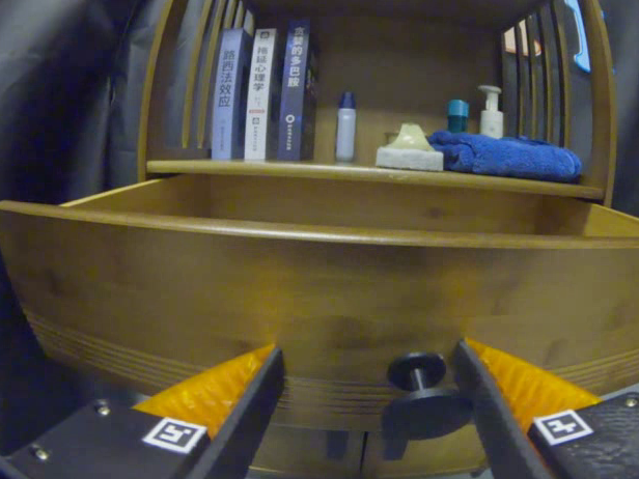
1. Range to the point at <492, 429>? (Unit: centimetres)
8.8cm
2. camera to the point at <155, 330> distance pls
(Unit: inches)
6.4in
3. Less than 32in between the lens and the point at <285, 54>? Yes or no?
yes
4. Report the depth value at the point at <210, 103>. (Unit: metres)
0.492m
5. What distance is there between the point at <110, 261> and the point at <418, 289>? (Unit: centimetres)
15.3cm
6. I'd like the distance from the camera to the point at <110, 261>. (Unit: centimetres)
15.3cm
